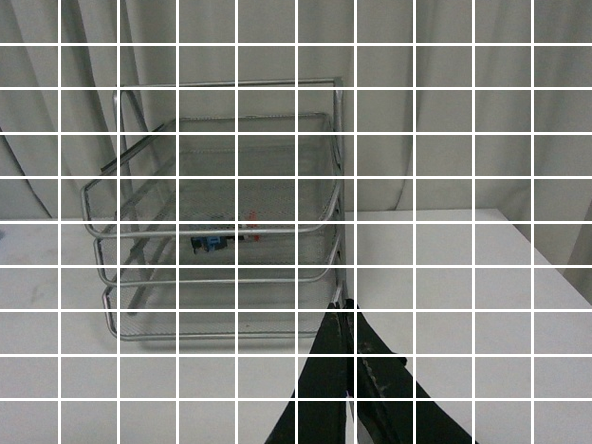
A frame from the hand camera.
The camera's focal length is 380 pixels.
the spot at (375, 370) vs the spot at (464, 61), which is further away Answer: spot at (464, 61)
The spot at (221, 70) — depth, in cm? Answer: 57.2
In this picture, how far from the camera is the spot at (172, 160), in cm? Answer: 62.7
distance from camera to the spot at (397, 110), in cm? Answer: 60.0
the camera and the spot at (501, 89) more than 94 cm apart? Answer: no
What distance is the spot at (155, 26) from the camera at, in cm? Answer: 54.3
